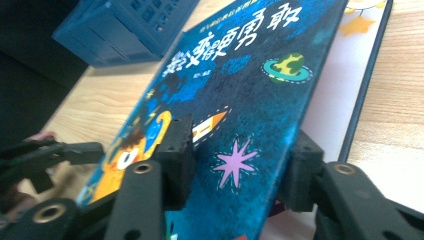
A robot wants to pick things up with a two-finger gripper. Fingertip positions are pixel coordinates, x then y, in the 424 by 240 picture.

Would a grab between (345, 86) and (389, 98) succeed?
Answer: Yes

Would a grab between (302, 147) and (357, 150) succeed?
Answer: No

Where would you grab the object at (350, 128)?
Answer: [[341, 84], [397, 86]]

